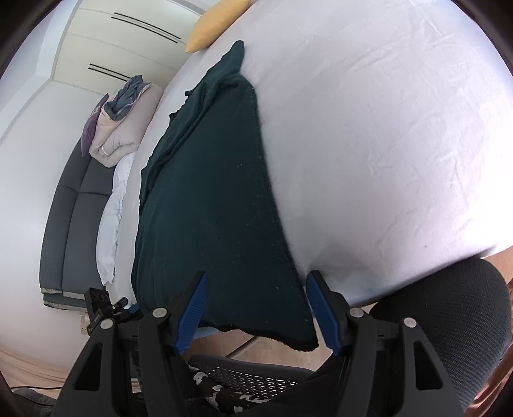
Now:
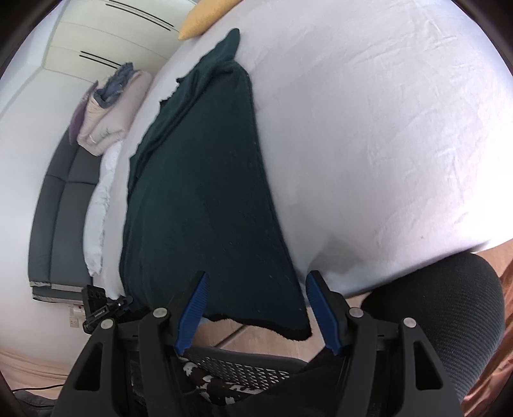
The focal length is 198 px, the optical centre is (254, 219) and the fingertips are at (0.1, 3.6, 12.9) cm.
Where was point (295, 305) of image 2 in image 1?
[301, 316]
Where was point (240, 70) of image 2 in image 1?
[245, 83]
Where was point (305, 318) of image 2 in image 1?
[311, 329]
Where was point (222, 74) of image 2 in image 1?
[228, 88]
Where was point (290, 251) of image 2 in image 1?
[296, 262]
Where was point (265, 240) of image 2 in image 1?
[271, 251]
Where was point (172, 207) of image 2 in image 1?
[183, 219]
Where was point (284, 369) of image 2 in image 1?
[293, 379]
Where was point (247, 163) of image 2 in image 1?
[253, 176]
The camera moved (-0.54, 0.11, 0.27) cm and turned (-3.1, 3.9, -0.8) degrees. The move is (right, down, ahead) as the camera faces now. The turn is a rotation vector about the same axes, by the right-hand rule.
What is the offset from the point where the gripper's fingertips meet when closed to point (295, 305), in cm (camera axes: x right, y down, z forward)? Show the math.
Match in image 1: (301, 316)
Lens distortion: too large to triangulate
Depth ≈ 12.1 cm
Right of the camera ≈ 2.7 cm
Down from the camera ≈ 5.7 cm
Offset = (right, down, depth) - fingertips = (2.7, 5.7, 12.1) - (0.1, 3.6, 12.9) = (2.6, 2.1, -0.8) cm
If I closed now, would that point be between the fingertips? maybe
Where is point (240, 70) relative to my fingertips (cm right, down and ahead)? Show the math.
Match in image 1: (245, 83)
Lens distortion: too large to triangulate
Depth ≈ 18.7 cm
Right of the camera ≈ -1.7 cm
Down from the camera ≈ -18.0 cm
Offset = (right, down, depth) - fingertips = (-1.7, -18.0, 18.7) - (0.1, 3.6, 12.9) = (-1.8, -21.6, 5.8) cm
If I closed now, would that point be between the fingertips? no
